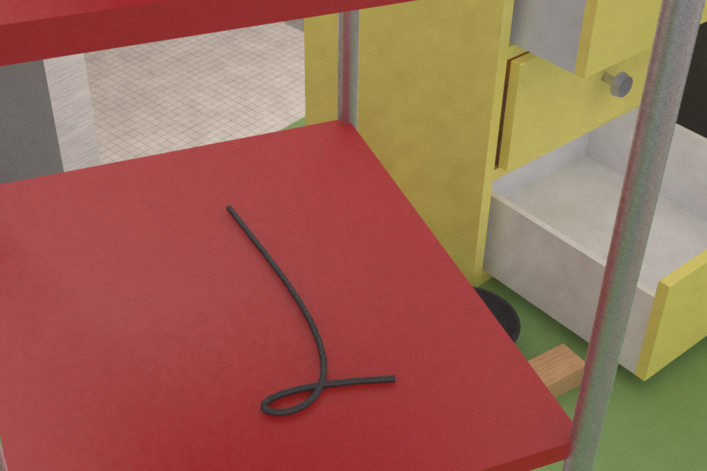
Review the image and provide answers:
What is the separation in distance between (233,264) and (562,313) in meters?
0.498

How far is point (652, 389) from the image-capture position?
1045 millimetres

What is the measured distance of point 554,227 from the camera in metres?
1.231

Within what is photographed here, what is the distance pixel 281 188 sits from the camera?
2.533 ft

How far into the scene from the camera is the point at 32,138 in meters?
2.252

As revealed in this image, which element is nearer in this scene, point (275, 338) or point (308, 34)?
point (275, 338)

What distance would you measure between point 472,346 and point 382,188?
0.578ft

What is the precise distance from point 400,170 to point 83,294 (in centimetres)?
56.6

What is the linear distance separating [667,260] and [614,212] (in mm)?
102

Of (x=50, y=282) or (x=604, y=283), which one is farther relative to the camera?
(x=50, y=282)

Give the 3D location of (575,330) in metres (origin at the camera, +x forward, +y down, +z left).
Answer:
(1.087, 0.099, -0.233)

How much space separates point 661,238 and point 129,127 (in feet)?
6.145

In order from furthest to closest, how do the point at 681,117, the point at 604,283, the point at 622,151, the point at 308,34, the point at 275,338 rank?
the point at 681,117, the point at 622,151, the point at 308,34, the point at 275,338, the point at 604,283

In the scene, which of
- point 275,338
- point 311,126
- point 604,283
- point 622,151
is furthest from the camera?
point 622,151

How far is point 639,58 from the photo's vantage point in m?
1.135

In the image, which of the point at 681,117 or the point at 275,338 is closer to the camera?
the point at 275,338

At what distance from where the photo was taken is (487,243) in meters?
1.145

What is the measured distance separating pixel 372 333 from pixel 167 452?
0.493 feet

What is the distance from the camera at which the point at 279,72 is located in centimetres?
304.9

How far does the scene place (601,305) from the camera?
519mm

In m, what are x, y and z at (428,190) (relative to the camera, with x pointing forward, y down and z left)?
(1.153, -0.050, -0.083)

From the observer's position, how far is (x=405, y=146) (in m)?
1.155

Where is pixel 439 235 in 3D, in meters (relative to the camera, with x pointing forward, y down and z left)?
(1.170, 0.000, -0.097)
